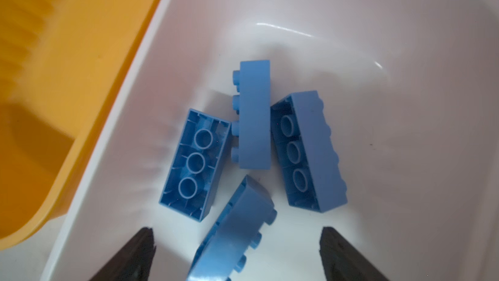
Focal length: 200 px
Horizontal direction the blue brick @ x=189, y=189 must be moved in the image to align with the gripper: right.
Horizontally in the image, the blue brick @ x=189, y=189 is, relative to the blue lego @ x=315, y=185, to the left.
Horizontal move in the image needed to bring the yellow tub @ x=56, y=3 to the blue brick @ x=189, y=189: right.
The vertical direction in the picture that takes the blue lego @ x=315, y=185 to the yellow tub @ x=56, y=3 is up.
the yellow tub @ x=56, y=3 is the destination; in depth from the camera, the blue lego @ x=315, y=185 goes farther
